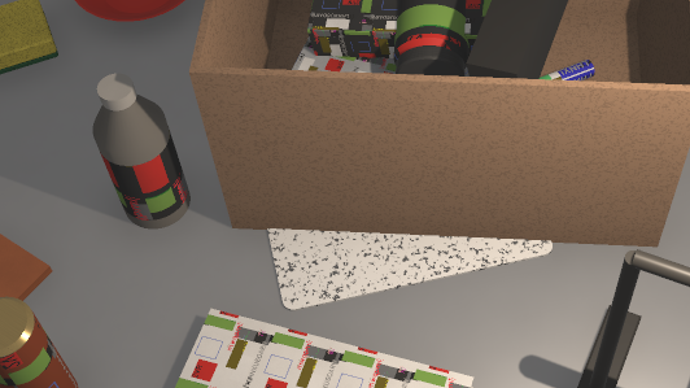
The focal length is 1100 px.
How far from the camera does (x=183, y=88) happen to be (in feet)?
3.782

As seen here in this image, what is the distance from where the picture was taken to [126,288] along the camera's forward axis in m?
1.017

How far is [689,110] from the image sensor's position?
84.4 cm

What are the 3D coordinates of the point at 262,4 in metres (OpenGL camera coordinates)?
(-0.082, 0.190, -1.123)

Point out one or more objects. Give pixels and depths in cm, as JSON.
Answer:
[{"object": "block", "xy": [522, 14], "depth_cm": 92.4}, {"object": "jar", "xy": [432, 4], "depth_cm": 100.6}, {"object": "can", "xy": [21, 360], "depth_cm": 85.1}]

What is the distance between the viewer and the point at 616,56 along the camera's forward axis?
1.138 metres

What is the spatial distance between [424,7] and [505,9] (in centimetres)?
9.9

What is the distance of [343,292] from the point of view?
3.265ft

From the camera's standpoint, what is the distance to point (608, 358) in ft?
2.824

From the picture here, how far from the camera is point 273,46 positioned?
1176 mm

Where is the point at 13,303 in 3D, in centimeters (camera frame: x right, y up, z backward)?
(-25.4, -8.4, -85.9)

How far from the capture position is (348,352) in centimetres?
94.0
